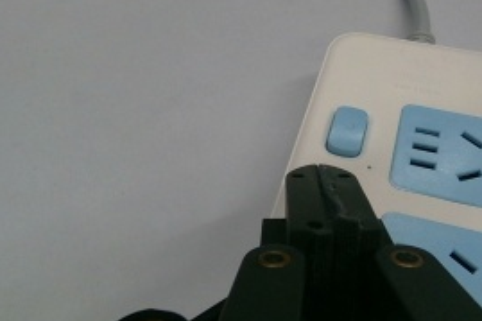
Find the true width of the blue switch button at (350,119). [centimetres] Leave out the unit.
1.1
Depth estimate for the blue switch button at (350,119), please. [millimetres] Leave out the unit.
127
